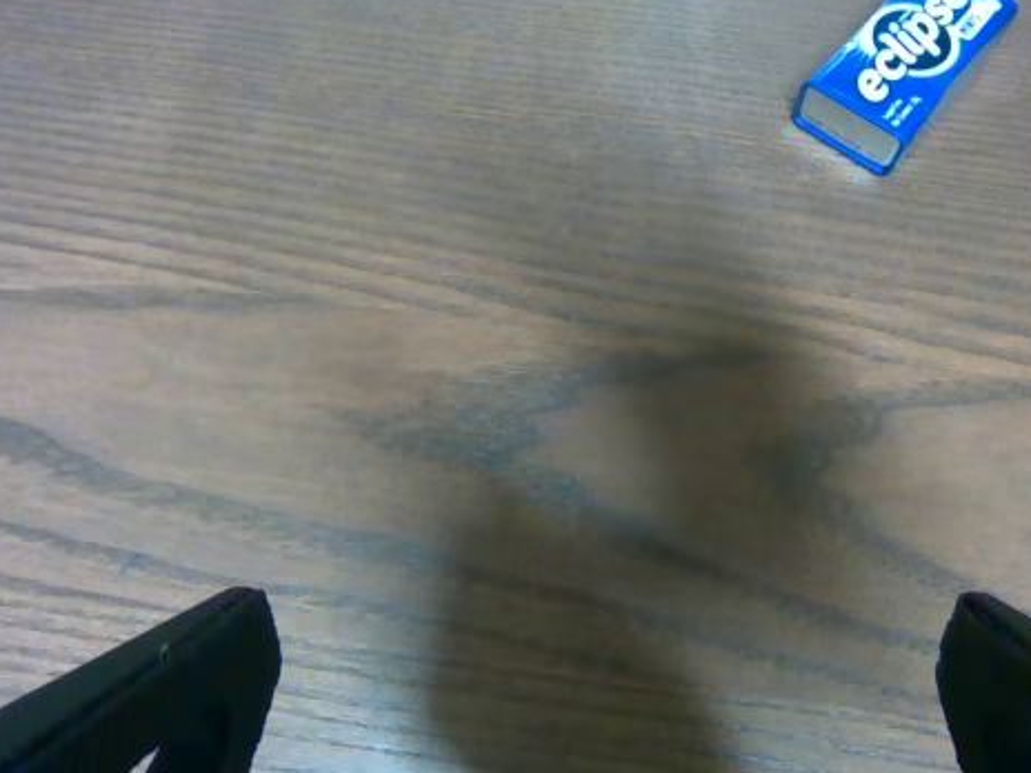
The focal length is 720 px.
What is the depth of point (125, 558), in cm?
19.6
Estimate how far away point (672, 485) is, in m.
0.203
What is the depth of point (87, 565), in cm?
19.5
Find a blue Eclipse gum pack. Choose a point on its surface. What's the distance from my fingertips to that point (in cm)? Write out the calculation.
Where the fingertips would meet: at (597, 630), depth ≈ 9.5 cm
Blue Eclipse gum pack: at (867, 103), depth ≈ 22.6 cm
Forward = object depth - fingertip depth = 22.6 - 9.5 = 13.1 cm
Right of the fingertips ≈ 8.4 cm
Down from the fingertips ≈ -12.0 cm
Distance = √(forward² + right² + down²) = √(13.1² + 8.4² + (-12.0)²) = 19.7 cm
